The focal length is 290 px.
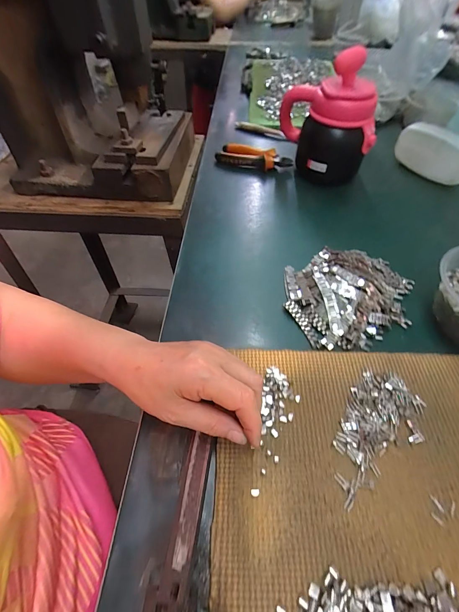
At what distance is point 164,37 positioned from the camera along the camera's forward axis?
4.162 feet

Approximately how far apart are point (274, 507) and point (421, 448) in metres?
0.142

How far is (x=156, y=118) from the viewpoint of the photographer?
58.5 centimetres

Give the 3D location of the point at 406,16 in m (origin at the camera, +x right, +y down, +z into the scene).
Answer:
(0.382, -0.625, 0.629)

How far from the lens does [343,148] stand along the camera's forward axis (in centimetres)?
48.0

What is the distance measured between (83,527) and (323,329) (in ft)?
1.045

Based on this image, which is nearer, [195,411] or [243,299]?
[195,411]

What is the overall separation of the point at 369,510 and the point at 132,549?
0.617 ft

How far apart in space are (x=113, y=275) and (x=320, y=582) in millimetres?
1074

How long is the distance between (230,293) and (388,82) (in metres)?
0.710

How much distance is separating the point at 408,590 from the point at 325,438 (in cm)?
10.6

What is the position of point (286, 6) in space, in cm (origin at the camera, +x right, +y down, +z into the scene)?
(24.6, -129.2, 125.6)

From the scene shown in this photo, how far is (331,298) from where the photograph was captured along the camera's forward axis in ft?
1.120

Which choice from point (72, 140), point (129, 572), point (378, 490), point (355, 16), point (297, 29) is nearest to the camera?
point (129, 572)

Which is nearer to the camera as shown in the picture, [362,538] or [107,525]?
[362,538]

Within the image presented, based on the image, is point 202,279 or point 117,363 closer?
point 117,363

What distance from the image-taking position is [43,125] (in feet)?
1.655

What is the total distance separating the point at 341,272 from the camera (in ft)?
1.196

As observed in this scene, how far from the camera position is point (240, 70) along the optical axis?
0.923 metres

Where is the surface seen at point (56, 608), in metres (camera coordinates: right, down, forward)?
(-0.144, 0.252, 0.243)

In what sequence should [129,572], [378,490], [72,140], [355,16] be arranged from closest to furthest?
[129,572]
[378,490]
[72,140]
[355,16]

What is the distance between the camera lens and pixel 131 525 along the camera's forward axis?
23.3cm

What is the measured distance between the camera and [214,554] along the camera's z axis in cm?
21.6
